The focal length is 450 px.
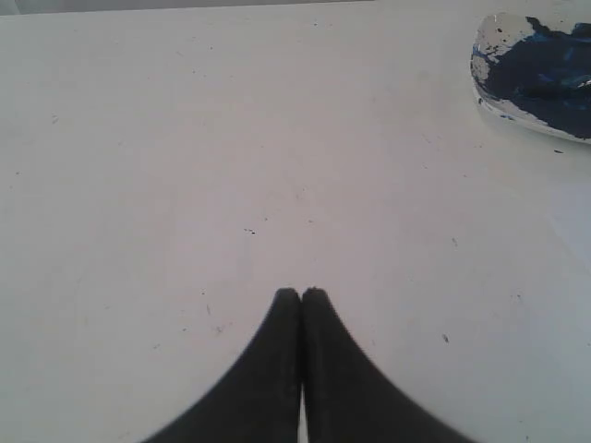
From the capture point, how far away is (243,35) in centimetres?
56.8

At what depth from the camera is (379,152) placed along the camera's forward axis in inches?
15.39

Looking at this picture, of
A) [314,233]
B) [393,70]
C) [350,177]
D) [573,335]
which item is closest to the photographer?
[573,335]

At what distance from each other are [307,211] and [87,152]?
0.683 feet

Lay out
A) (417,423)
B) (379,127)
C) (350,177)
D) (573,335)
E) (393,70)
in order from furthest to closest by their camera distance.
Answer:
(393,70), (379,127), (350,177), (573,335), (417,423)

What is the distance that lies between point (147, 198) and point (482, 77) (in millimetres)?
339

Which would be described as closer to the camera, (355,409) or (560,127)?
(355,409)

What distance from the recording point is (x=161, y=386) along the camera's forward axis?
0.789 feet

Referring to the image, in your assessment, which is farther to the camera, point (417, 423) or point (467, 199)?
point (467, 199)

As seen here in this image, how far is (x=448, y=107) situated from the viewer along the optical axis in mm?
438

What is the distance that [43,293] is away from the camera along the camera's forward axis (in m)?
0.289

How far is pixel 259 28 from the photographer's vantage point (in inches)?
22.93

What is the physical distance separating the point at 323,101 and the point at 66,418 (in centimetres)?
33.8

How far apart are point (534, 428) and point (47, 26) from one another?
679 millimetres

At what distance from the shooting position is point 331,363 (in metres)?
0.081

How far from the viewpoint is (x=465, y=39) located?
53.8cm

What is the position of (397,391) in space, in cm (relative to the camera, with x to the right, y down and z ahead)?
(1.6, 3.0, 7.2)

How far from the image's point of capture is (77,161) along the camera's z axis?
393 millimetres

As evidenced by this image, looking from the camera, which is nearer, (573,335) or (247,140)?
(573,335)

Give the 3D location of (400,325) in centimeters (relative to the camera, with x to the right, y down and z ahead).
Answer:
(6.2, 7.2, 26.4)

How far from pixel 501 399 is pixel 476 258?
0.311 ft

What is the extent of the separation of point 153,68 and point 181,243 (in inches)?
10.83

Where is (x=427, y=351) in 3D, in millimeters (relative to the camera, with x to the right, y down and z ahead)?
(73, 83, 252)
